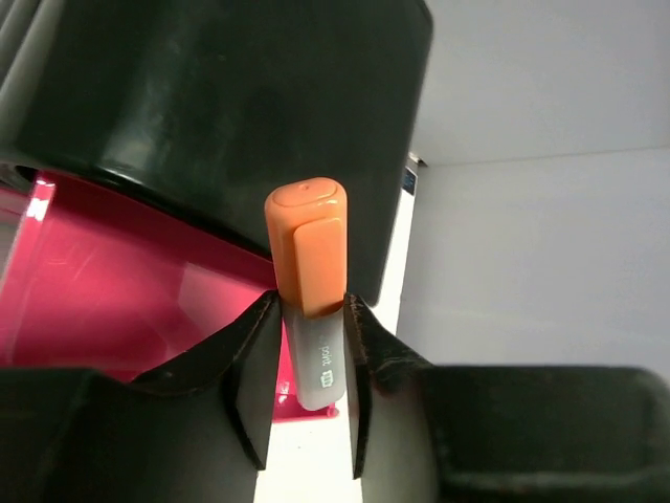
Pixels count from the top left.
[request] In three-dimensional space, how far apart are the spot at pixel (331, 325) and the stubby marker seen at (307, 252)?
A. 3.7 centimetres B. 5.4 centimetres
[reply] A
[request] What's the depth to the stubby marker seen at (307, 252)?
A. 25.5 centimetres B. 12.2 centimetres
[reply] B
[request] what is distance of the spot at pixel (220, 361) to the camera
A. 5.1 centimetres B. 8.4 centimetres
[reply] B
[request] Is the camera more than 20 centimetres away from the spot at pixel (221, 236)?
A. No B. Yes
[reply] A
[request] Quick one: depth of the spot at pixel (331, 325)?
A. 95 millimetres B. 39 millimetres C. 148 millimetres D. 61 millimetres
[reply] C
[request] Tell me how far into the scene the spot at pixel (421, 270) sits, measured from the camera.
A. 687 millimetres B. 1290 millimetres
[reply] A
